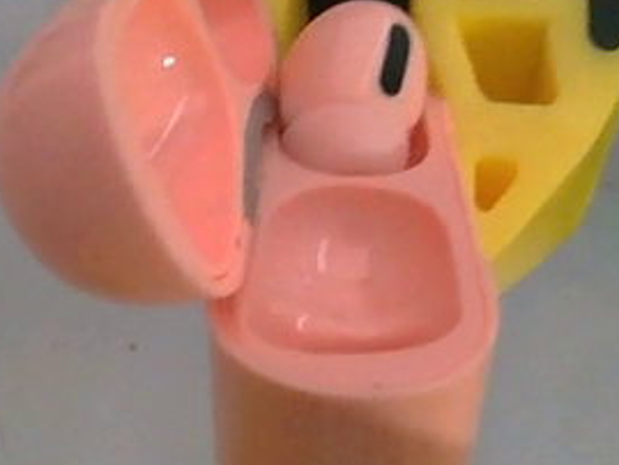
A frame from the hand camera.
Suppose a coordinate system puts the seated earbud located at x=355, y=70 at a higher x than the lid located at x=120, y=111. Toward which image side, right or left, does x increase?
Right
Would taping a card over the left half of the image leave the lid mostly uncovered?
No
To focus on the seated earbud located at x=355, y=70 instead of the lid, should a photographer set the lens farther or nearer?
Farther
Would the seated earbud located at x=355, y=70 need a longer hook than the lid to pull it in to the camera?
Yes
